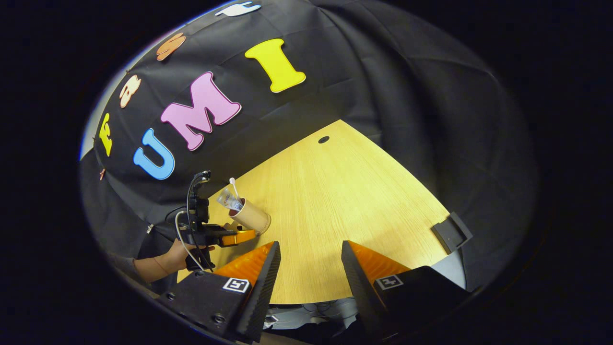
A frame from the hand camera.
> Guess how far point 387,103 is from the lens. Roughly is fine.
~50 centimetres
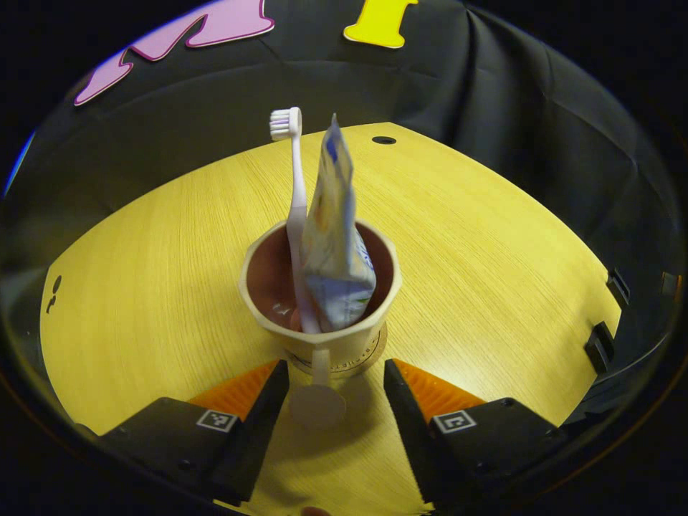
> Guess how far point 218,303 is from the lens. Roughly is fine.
~21 centimetres
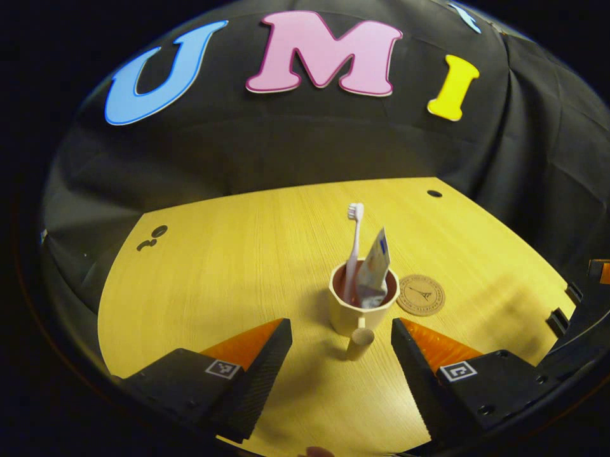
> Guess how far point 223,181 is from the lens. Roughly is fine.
~53 centimetres
